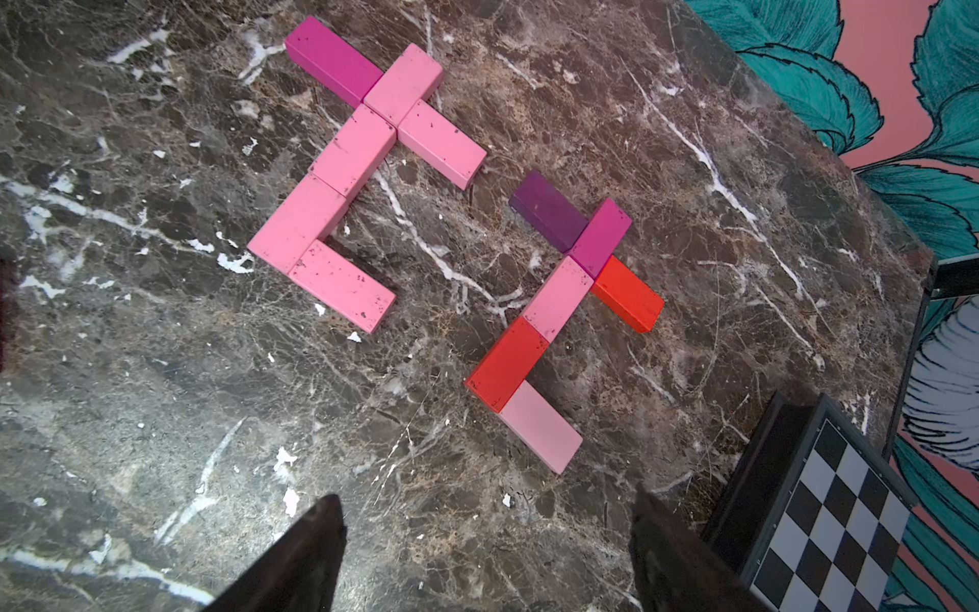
Q: State whether the pale pink block at pixel <426, 132> appears left or right of the gripper.
A: left
Q: Give me the range from the camera to the pale pink block at pixel <426, 132>.
A: ~25.0 cm
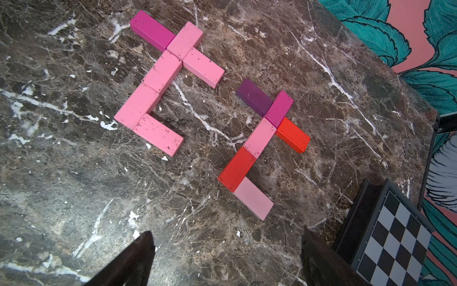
Q: State whether the red foot block at pixel <241, 162> appears left or right of the gripper.
A: right
Q: Give me the range from the camera to the pale pink block at pixel <197, 63>.
A: ~25.1 cm
